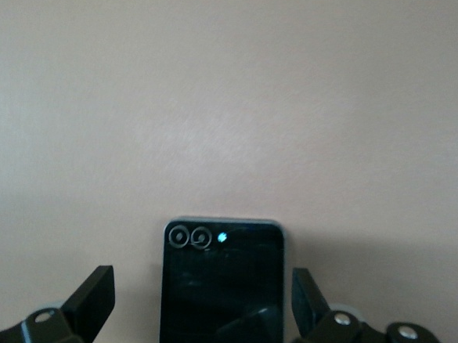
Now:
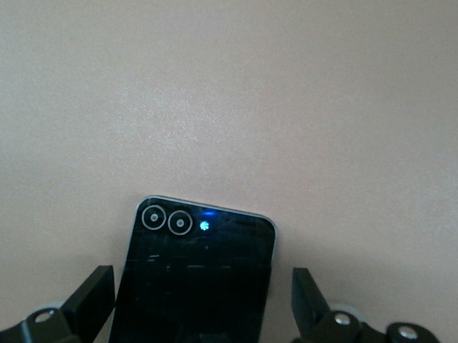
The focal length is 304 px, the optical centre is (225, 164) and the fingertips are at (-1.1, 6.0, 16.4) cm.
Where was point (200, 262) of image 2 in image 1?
[222, 268]
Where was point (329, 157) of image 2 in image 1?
[325, 158]
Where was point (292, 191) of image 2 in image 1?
[296, 194]
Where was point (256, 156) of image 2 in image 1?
[259, 168]
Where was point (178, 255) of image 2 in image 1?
[204, 265]
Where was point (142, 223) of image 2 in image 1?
[170, 243]
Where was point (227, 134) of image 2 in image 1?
[231, 153]
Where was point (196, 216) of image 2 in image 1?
[213, 230]
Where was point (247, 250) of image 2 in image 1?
[261, 253]
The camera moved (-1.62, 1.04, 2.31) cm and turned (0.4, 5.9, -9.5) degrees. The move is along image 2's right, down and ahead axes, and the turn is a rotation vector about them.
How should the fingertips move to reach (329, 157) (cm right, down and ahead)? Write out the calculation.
Match in image 1: (325, 158)
Lens distortion: small
With the camera's turn undone = (325, 158) rotated by (-0.4, -5.9, 9.5) degrees = (291, 174)
Parallax in x = 291 - 329 = -38 px
Pixels from centre = 291 - 225 = 66 px
Depth = (focal length · move right - pixels from centre · move ahead) / parallax = (304 · (-1.62) - 66 · 2.31) / (-38) = (-492.48 - 152.46) / (-38) = -644.94 / (-38) = 17.0 cm
Right of the camera = (x - centre x) · depth / focal length = (329 - 225) · 17.0 / 304 = 5.8 cm
Down from the camera = (y - centre y) · depth / focal length = (157 - 164) · 17.0 / 304 = -0.4 cm
Offset = (right, down, depth) - fingertips = (5.8, -0.4, 17.0) - (-1.1, 6.0, 16.4) = (6.9, -6.4, 0.6) cm
Between the fingers? no
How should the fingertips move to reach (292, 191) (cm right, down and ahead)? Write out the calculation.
Match in image 1: (296, 194)
Lens distortion: small
With the camera's turn undone = (296, 194) rotated by (-0.4, -5.9, 9.5) degrees = (258, 204)
Parallax in x = 258 - 292 = -34 px
Pixels from centre = 258 - 225 = 33 px
Depth = (focal length · move right - pixels from centre · move ahead) / parallax = (304 · (-1.62) - 33 · 2.31) / (-34) = (-492.48 - 76.23) / (-34) = -568.71 / (-34) = 16.7 cm
Right of the camera = (x - centre x) · depth / focal length = (292 - 225) · 16.7 / 304 = 3.7 cm
Down from the camera = (y - centre y) · depth / focal length = (191 - 164) · 16.7 / 304 = 1.5 cm
Offset = (right, down, depth) - fingertips = (3.7, 1.5, 16.7) - (-1.1, 6.0, 16.4) = (4.8, -4.5, 0.3) cm
Between the fingers? no
